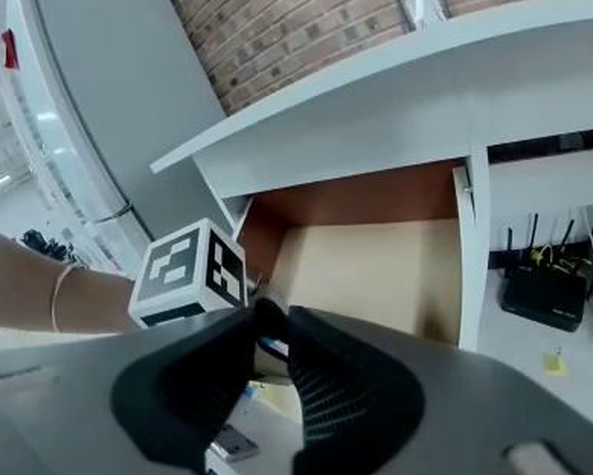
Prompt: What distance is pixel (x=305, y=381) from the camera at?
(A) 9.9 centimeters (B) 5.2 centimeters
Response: (A)

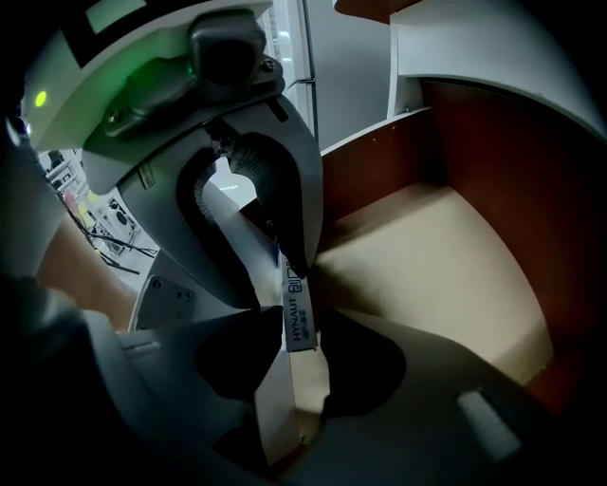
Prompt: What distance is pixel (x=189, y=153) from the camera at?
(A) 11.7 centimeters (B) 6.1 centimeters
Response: (B)

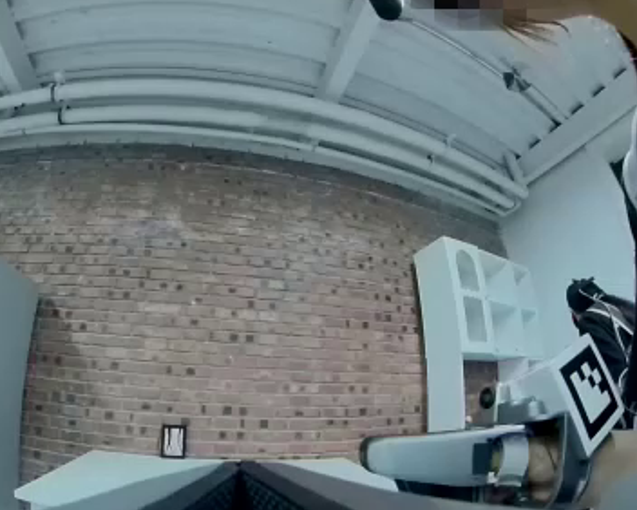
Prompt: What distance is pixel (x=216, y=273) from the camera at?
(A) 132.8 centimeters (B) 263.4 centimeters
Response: (A)

